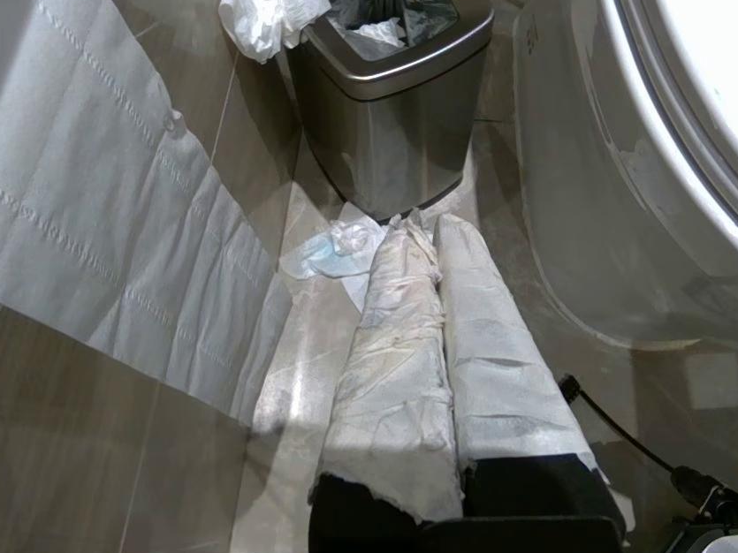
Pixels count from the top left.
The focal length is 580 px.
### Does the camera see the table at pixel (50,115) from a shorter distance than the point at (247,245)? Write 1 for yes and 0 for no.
not in this picture

### Find a square steel waste bin. Give the pixel, then the depth in centimeters.
(383,139), 63.4 centimetres

### What depth does the camera see the point at (688,275) at? I need it in centimeters. Digits only.
41.1

